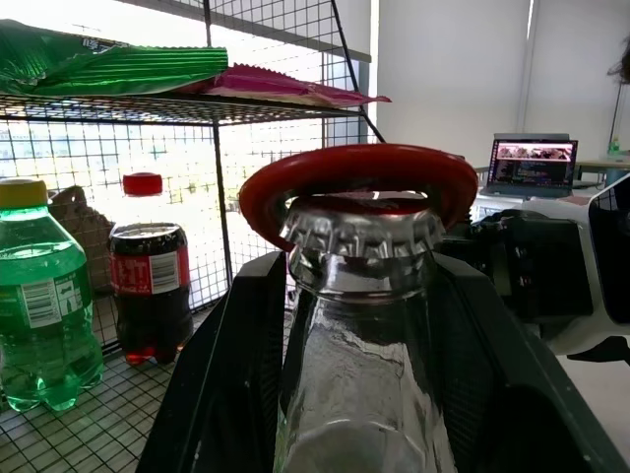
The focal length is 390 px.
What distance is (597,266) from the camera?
0.134 meters

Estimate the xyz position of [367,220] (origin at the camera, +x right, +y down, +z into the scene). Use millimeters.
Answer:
(9, -3, 70)

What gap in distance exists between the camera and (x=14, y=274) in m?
0.237

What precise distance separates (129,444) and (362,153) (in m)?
0.264

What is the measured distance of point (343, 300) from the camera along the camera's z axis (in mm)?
79

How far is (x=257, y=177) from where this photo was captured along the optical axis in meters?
0.071

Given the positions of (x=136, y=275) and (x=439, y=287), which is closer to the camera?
(x=439, y=287)

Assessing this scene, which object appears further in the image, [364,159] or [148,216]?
[148,216]

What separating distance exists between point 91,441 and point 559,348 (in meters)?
0.274

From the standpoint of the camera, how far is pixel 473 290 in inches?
2.89

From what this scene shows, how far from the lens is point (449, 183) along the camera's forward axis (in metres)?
0.069

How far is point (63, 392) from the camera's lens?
272mm

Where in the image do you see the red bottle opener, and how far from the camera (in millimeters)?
[358,175], 69 millimeters

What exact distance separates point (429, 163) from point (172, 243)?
10.88 inches

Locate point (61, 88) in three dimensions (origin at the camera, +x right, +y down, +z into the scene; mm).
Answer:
(-83, -48, 125)

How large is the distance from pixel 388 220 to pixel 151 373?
1.023 ft

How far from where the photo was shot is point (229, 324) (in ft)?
0.228

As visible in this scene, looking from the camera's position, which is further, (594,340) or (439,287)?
(594,340)

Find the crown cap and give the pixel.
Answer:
[361,232]
